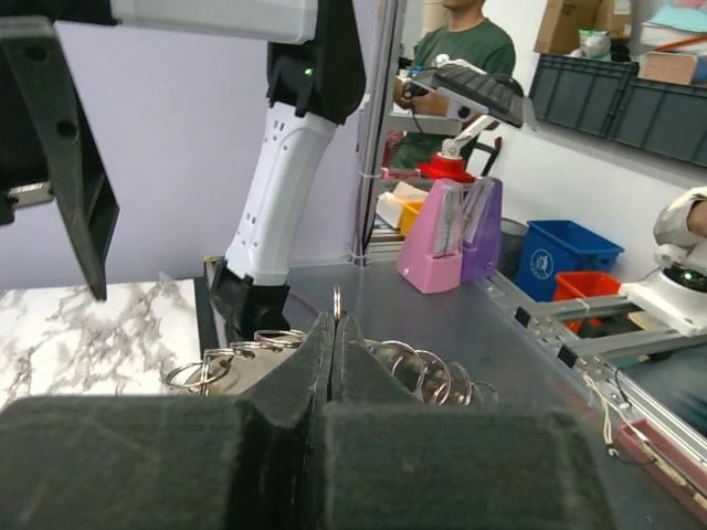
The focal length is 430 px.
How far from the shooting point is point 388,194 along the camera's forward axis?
107.7 centimetres

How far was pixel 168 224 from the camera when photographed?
746 millimetres

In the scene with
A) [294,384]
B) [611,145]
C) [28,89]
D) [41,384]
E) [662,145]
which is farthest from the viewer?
[611,145]

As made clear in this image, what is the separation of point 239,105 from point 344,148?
19.5cm

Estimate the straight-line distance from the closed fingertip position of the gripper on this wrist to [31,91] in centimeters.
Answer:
17.5

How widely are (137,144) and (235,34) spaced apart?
1.306 ft

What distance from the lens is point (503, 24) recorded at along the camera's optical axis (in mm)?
2806

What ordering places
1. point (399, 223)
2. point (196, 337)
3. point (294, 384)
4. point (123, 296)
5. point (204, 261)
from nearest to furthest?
point (294, 384), point (196, 337), point (123, 296), point (204, 261), point (399, 223)

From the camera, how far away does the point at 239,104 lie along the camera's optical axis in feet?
2.281

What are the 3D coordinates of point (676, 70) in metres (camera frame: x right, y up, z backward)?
(1.392, 0.870, -1.861)

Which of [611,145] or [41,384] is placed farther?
[611,145]

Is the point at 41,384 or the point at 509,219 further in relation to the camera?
the point at 509,219

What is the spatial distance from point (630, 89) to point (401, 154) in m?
1.295

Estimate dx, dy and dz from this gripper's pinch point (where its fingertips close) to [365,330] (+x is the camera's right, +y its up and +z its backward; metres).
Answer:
(0.020, -0.077, -0.539)

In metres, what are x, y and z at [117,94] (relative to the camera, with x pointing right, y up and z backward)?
(-0.350, 0.258, -0.627)

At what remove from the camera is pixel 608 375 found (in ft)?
2.165

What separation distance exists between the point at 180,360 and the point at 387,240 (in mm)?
562

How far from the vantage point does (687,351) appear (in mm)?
799

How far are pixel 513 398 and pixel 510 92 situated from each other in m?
0.577

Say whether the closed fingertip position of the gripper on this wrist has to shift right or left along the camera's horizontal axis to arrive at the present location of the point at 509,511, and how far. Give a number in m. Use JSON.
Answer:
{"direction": "right", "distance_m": 0.017}

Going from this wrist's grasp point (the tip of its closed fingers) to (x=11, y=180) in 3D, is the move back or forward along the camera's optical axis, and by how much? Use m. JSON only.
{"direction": "forward", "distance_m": 0.085}

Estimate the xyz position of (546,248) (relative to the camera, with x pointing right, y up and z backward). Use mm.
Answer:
(963, 108, -2187)

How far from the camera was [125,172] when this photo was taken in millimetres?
680

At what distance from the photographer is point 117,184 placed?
0.684m

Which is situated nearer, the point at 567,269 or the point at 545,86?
the point at 567,269

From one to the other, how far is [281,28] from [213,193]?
1.413 feet

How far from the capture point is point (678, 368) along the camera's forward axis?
0.757m
